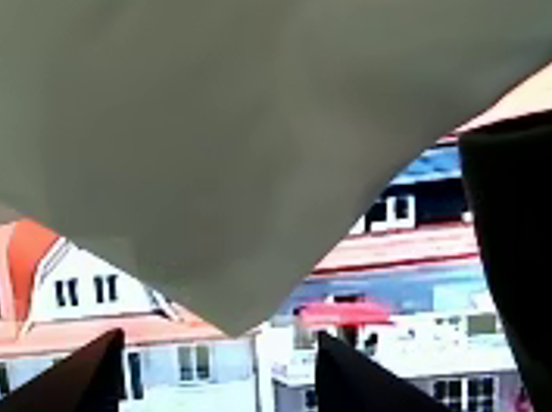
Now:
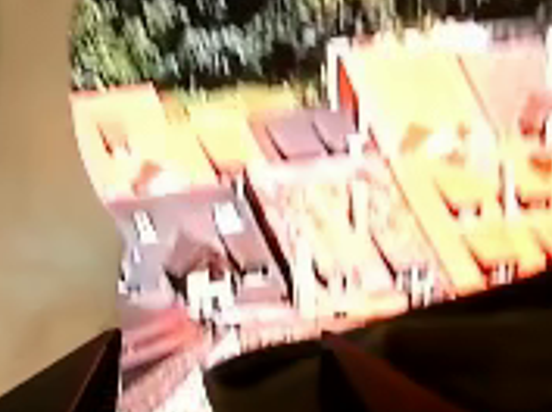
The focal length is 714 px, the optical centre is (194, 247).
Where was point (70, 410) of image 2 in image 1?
on the gripper
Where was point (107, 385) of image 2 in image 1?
on the gripper
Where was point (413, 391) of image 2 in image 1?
on the gripper
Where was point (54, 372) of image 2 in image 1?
on the gripper
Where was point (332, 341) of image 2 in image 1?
on the gripper
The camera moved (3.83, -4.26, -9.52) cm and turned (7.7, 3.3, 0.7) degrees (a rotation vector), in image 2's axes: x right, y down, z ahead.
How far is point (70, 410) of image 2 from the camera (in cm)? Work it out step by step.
Same point in image 1: it moves with the camera, so can't triangulate
Estimated depth ≈ 12.4 cm
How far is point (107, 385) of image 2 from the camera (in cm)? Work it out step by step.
Same point in image 1: it moves with the camera, so can't triangulate
Estimated depth ≈ 15.1 cm
